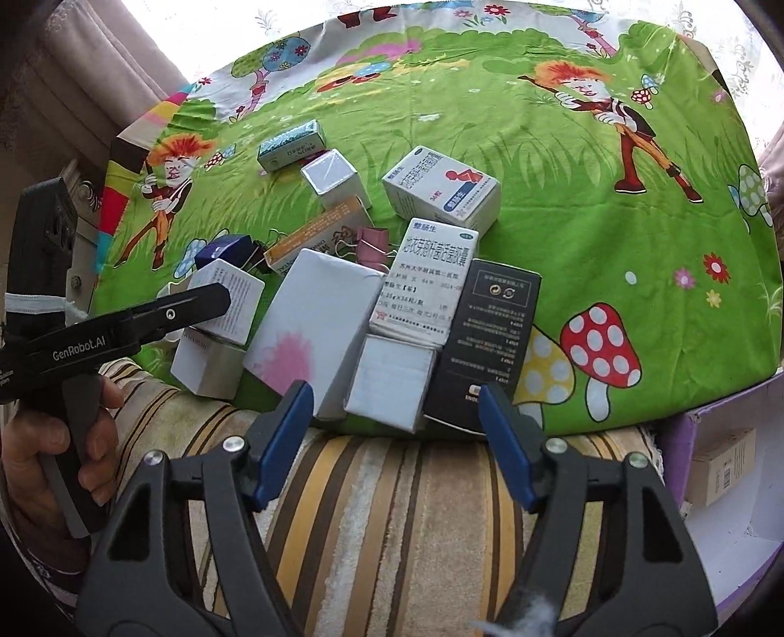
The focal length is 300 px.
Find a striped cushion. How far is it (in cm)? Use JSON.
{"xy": [392, 515], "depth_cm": 10.6}
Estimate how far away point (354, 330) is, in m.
0.159
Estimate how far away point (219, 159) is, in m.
0.345
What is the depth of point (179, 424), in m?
0.152
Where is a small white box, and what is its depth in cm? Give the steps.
Location: (390, 385)
Edges: (380, 422), (401, 341)
Size in pixels = √((401 − 380)² + (422 − 341)²) = 84 px
Physical size ≈ 3.9 cm
Distance = focal length × physical size / size in pixels = 300 × 3.9 / 84 = 13.9 cm
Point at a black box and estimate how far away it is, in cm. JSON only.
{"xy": [488, 333], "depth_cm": 13.8}
